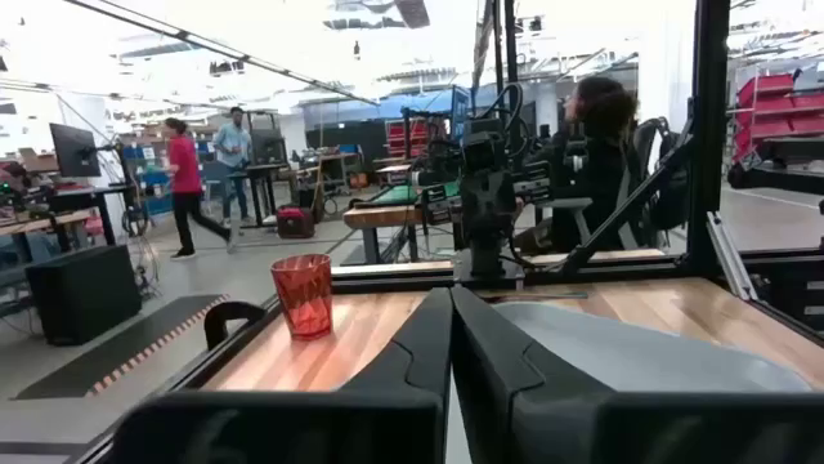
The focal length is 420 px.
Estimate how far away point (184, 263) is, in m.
4.68
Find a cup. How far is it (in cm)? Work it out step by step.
Location: (301, 272)
Edge pixels: (300, 256), (304, 339)
Apparent size = sqrt((304 - 300)^2 + (339 - 256)^2) = 83 px
Real size: about 13.1 cm
Depth = focal length * real size / apparent size = 420 * 13.1 / 83 = 66.3 cm
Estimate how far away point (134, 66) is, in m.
5.00
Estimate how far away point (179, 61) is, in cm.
525.1
